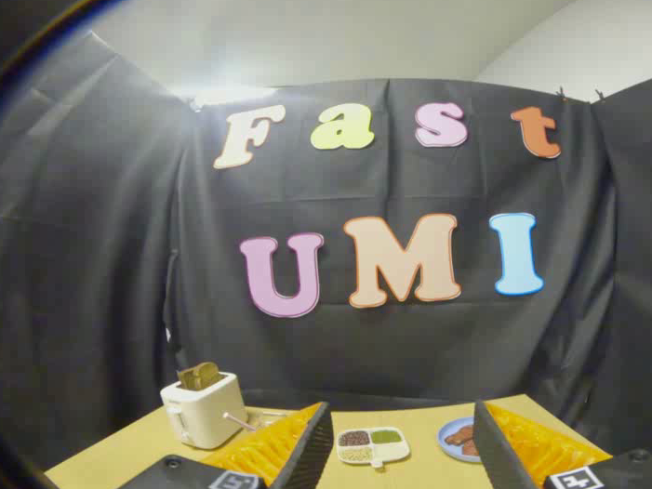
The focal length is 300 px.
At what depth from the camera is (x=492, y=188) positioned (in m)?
0.91

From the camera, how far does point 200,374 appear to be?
65.7 cm

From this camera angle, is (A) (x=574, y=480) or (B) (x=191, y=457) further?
(B) (x=191, y=457)

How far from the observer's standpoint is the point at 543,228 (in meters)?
0.82

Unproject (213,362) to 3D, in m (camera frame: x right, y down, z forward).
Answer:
(-0.497, 0.517, 1.119)

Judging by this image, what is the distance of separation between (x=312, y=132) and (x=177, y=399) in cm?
111.0

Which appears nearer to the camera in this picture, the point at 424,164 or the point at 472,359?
the point at 472,359

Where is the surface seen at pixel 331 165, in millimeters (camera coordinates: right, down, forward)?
(7, -337, 1102)

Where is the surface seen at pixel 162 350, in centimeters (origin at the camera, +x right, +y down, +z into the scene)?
(-76.2, 47.2, 113.6)

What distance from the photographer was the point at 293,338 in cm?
102.7

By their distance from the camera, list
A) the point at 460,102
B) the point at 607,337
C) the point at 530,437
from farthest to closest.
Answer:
1. the point at 460,102
2. the point at 607,337
3. the point at 530,437

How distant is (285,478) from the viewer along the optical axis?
7.1cm

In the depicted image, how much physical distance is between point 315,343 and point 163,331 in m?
0.72

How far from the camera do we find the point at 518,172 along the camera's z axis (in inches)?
35.15

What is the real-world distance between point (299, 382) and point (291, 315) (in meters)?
0.28

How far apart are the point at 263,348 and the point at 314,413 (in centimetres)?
101.8

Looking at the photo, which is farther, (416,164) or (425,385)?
(416,164)

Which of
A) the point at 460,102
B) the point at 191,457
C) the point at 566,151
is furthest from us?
the point at 460,102

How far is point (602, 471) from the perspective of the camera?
3.2cm

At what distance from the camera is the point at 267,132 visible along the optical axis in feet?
4.04

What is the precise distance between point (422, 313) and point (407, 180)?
1.696 feet

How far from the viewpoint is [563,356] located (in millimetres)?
673

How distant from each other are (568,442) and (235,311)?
116.7 centimetres
